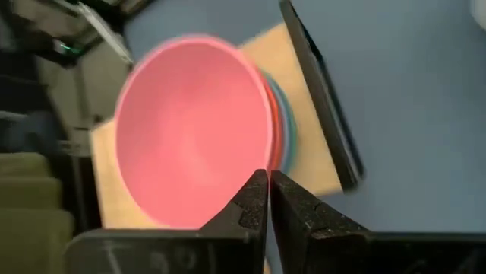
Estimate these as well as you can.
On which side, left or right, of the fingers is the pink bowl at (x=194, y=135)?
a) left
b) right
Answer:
a) left
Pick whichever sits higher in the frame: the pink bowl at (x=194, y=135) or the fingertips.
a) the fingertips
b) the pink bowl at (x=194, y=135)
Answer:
b) the pink bowl at (x=194, y=135)
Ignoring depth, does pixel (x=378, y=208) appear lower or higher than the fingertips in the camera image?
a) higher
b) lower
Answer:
b) lower
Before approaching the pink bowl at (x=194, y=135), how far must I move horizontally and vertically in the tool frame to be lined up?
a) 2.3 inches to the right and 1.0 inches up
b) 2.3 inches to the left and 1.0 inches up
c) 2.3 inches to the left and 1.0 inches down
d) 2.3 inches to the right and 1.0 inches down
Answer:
c) 2.3 inches to the left and 1.0 inches down
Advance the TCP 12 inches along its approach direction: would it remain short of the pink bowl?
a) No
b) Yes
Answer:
a) No
